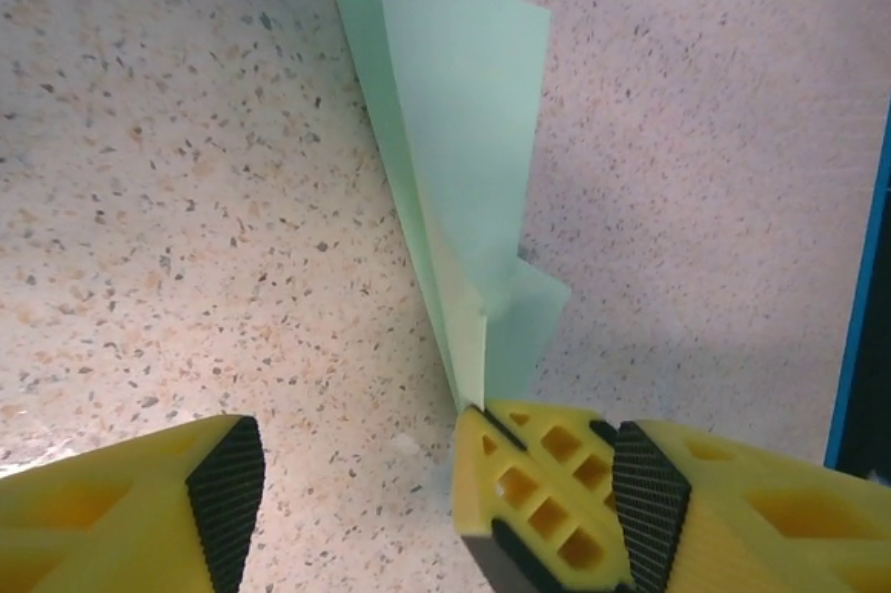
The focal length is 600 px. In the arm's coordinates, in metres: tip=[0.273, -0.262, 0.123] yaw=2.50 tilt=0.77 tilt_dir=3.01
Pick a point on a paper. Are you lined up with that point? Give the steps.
Paper: at (449, 51)
Spot straight below the gripper: (198, 303)
Offset right in the picture ≈ 0.093 m
Offset up in the picture ≈ 0.083 m
Picture right, in the arm's axes = (cos(yaw), sin(yaw)) = (cos(2.50), sin(2.50)) = (-0.801, 0.598)
Picture up, in the arm's axes = (-sin(yaw), cos(yaw)) = (-0.598, -0.801)
Move = offset right × picture right + offset up × picture up = 0.093 × (-0.801, 0.598) + 0.083 × (-0.598, -0.801) = (-0.124, -0.011) m
Goal = tip + move = (0.273, -0.262) + (-0.124, -0.011) = (0.149, -0.273) m
Length of the move = √((-0.124)² + (-0.011)²) = 0.124 m
Lined up (within 0.02 m)? 0.124 ≥ 0.02, so no
